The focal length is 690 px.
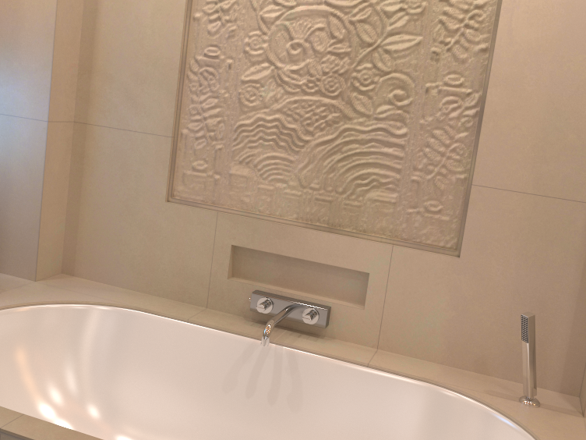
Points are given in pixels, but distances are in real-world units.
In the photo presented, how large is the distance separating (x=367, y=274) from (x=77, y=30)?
1393 mm

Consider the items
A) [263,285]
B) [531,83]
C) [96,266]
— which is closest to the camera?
[531,83]

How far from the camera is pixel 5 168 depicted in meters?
2.57

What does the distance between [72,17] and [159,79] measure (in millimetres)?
398

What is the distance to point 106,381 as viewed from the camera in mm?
2415

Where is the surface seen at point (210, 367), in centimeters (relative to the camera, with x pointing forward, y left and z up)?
(234, 28, -50)

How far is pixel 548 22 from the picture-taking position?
6.73 ft

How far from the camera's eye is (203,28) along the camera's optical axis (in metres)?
2.44

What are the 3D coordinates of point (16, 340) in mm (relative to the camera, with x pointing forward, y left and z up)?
(2329, 926, -403)

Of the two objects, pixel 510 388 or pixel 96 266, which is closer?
pixel 510 388

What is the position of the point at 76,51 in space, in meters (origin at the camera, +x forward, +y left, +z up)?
(2.56, 0.81, 0.63)

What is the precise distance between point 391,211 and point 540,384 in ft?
2.34

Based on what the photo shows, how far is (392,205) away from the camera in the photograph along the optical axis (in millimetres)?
2302

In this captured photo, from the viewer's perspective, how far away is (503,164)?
2.15 meters

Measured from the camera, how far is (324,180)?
237cm

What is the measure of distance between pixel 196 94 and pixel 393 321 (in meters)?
1.06

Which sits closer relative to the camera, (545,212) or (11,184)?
(545,212)

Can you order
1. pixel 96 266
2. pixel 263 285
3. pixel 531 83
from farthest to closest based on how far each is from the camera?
pixel 96 266
pixel 263 285
pixel 531 83

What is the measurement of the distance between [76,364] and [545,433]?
1524 millimetres

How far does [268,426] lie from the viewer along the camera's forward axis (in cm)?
224

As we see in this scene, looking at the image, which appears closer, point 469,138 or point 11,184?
point 469,138

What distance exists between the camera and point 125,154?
2570mm

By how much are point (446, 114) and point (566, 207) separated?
0.46 meters
